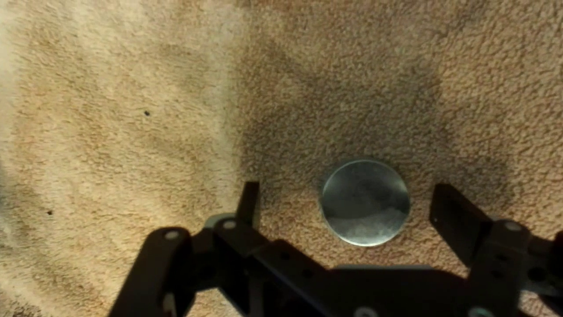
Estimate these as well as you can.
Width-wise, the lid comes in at 1.6 inches.
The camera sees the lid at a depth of 6.1 inches.
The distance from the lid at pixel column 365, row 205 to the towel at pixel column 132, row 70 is 5.8 inches.
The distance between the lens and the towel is 7.2 inches.
